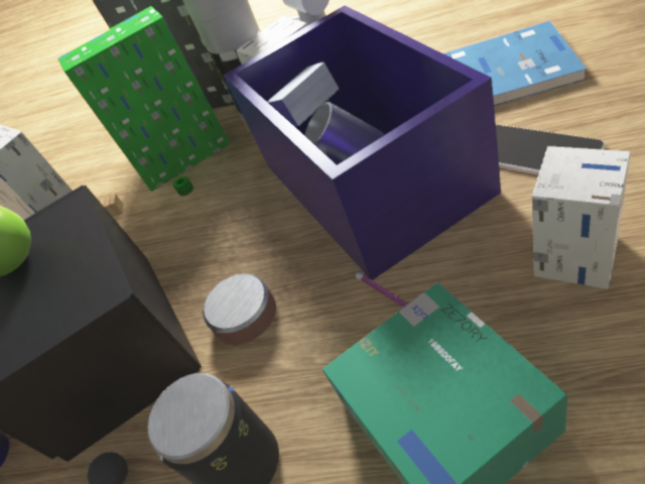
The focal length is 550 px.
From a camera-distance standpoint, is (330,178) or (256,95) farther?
(256,95)

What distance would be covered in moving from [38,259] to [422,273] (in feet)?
1.45

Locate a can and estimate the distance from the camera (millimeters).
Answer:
[239, 309], 646 millimeters

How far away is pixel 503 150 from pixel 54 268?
1.860 ft

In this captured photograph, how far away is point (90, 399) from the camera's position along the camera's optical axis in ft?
1.93

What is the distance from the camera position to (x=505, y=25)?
92.7 cm

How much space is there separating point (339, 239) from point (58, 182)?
42.4 centimetres

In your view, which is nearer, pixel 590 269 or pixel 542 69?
pixel 590 269

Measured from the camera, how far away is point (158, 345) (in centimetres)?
59.4

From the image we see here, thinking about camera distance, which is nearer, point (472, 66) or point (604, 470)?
point (604, 470)

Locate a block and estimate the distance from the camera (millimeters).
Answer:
(304, 94), 722 millimeters

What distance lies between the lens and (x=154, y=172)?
900mm

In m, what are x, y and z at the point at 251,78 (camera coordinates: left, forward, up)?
(0.097, 0.753, 0.224)

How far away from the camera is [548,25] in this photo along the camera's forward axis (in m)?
0.86

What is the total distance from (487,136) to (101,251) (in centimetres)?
44.6

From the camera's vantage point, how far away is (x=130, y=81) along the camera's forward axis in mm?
800

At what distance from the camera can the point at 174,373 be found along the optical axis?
630mm

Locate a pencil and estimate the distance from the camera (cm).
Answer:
(381,289), 63.8 cm

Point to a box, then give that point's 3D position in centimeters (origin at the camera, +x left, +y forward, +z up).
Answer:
[146,97], at (26.4, 82.5, 21.7)

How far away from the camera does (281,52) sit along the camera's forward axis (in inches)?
29.68

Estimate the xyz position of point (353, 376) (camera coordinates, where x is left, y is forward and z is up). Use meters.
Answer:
(-0.028, 0.500, -0.122)
